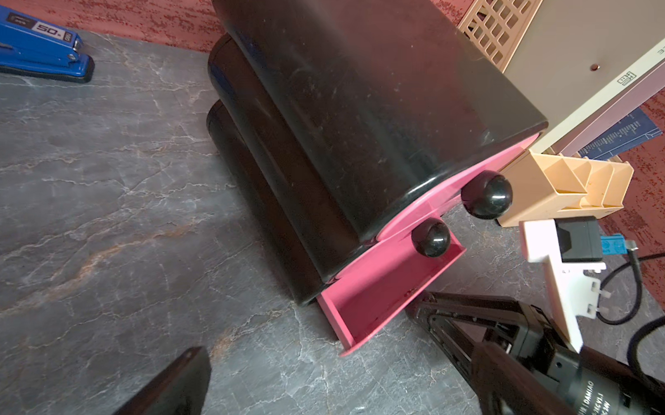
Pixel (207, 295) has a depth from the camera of 23.4 cm.
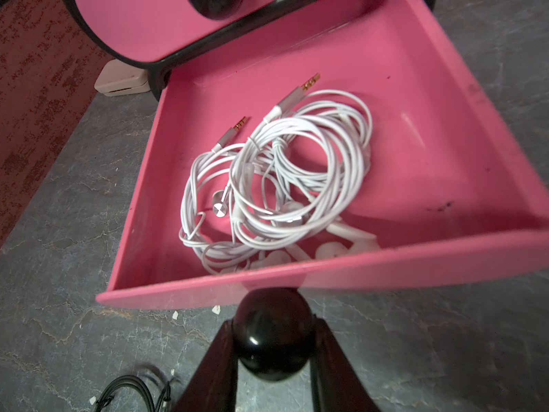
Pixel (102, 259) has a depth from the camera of 30.2 cm.
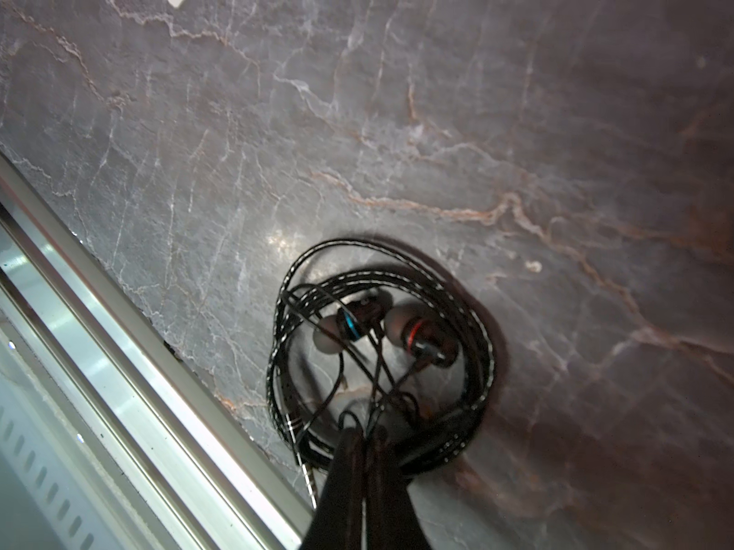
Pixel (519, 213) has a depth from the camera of 9.1 cm.
